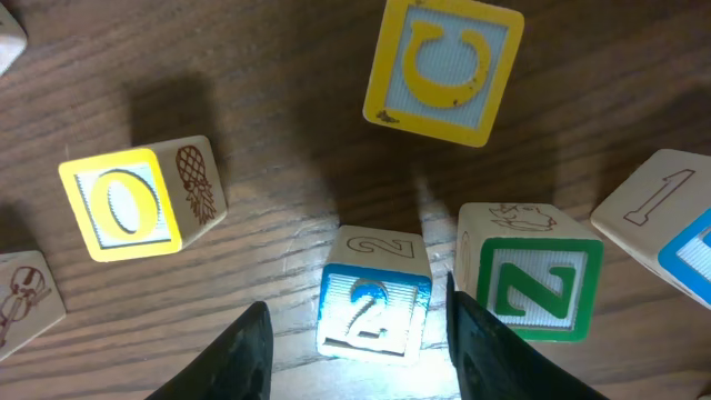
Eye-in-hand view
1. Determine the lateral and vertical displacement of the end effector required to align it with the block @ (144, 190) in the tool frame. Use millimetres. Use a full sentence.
The in-plane displacement from the gripper axis to the block @ (144, 190) amounts to 55 millimetres to the left and 33 millimetres up.
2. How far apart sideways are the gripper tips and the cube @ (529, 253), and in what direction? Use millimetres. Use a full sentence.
The arm's lateral step to align the jaws with the cube @ (529, 253) is 45 millimetres to the right.
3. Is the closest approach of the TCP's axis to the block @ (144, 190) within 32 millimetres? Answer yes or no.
No.
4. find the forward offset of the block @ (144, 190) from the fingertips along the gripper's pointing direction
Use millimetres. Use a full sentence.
In the gripper's forward direction, the gap from the tips to the block @ (144, 190) measures 15 millimetres.
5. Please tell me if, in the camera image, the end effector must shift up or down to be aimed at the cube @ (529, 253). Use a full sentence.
In the camera picture, the vertical way to aim at the cube @ (529, 253) is up.
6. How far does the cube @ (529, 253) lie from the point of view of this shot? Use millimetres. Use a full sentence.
Looking through the camera, the cube @ (529, 253) is about 90 millimetres away.
